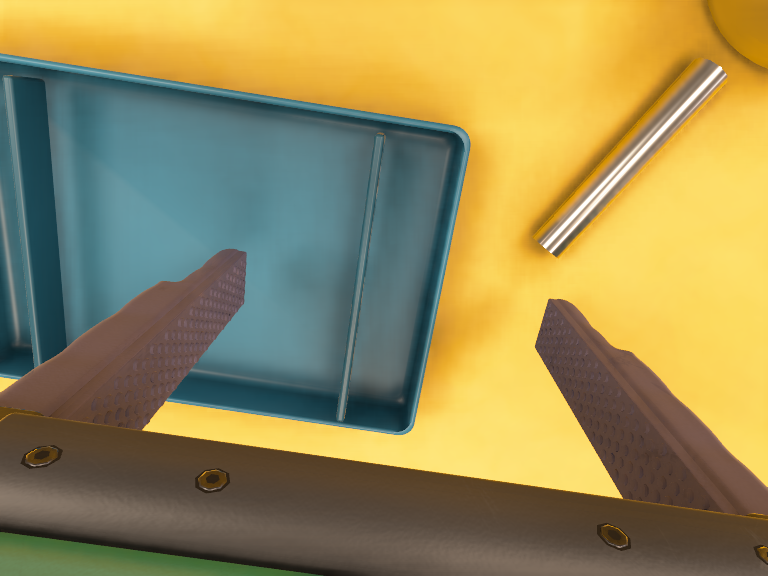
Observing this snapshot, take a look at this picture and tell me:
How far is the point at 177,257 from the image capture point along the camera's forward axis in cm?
24.0

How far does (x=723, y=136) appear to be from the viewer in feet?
0.709

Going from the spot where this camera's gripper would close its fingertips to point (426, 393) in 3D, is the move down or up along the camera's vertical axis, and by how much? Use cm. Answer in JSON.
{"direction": "down", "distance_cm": 5.3}

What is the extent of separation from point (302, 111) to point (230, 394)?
5.71 inches

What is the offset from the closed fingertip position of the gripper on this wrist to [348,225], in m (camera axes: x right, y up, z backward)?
(-0.022, 0.035, -0.023)

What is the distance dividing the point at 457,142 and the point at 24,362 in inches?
9.62

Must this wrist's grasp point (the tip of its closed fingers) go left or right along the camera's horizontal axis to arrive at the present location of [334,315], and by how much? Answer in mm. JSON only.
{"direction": "left", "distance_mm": 30}

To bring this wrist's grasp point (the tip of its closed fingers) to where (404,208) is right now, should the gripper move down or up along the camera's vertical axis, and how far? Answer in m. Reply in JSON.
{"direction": "up", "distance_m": 0.043}

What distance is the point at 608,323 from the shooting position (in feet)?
0.814

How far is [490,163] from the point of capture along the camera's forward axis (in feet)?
0.733

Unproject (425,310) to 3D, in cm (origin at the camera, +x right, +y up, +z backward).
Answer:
(2.1, -1.1, -24.1)

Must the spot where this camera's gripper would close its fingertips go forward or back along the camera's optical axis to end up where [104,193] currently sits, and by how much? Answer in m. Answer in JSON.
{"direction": "forward", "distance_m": 0.022}

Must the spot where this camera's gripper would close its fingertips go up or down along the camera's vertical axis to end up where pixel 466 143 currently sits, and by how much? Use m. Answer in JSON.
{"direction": "up", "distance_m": 0.064}

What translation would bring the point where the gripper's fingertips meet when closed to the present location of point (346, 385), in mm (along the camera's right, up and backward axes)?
(-22, -41, -18)

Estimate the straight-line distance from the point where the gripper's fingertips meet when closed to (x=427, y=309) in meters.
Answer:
0.031

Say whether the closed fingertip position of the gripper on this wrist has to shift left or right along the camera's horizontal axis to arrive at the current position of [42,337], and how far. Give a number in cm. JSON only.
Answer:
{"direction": "left", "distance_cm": 16.5}

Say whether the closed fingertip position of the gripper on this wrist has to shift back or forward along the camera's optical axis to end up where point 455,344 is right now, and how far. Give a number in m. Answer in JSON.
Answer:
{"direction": "forward", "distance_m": 0.047}

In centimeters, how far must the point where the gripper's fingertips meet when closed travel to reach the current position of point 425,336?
2.8

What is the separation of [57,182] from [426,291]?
0.605 feet

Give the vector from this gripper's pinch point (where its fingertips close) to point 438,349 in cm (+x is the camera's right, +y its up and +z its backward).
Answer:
(2.4, -2.7, -4.8)
